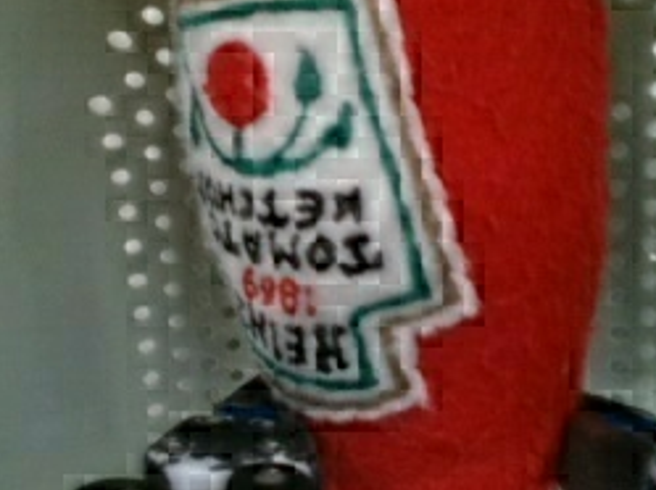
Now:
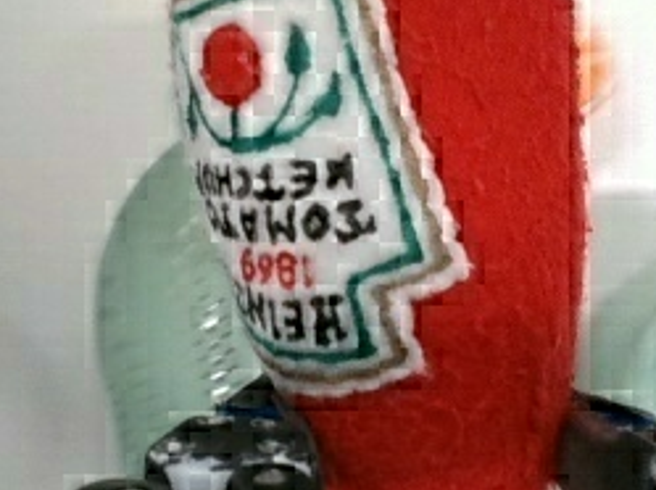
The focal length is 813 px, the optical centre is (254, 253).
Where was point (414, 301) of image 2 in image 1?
moved
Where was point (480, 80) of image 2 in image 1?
moved
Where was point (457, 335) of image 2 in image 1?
moved
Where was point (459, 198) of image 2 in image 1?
moved
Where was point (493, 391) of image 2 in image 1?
moved
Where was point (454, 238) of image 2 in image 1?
moved
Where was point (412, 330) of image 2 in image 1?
moved
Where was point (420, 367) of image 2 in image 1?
moved
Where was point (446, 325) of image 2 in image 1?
moved
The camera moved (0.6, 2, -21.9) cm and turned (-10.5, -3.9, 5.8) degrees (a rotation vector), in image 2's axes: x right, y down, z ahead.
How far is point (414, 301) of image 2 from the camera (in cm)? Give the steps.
Same point in image 1: it moved, so can't triangulate
Depth ~ 12.5 cm
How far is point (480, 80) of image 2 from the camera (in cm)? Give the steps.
Same point in image 1: it moved, so can't triangulate
Depth ~ 11.6 cm
